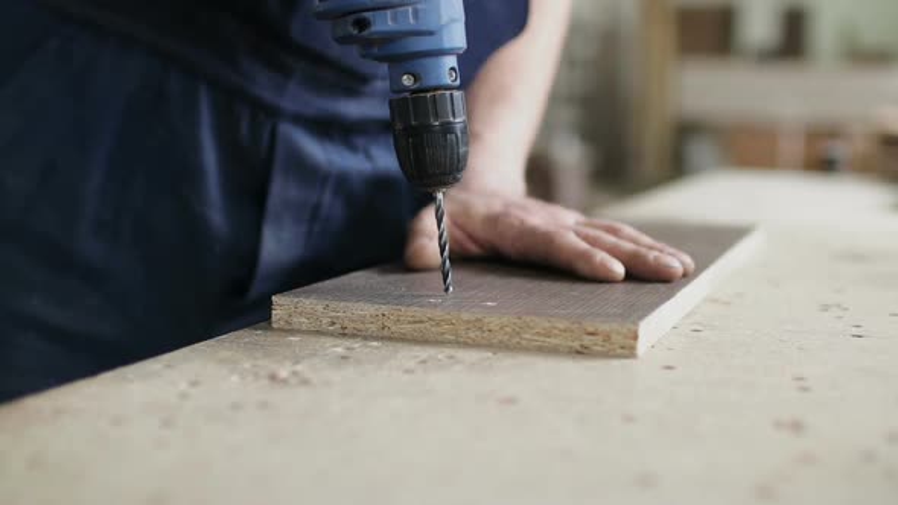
How far away does the particle board sit from the point where this was shot? Tell me briefly.
The particle board sits 0.817 meters from the camera.
How far away does the drill chuck sit from the point where this was shot? Tell me briefly.
The drill chuck sits 0.798 meters from the camera.
How far away does the drill bit sit from the point where this was shot? Tell me briefly.
The drill bit sits 0.851 meters from the camera.
Give me the width of the drill chuck, please. Tell me briefly.
The breadth of the drill chuck is about 0.038 meters.
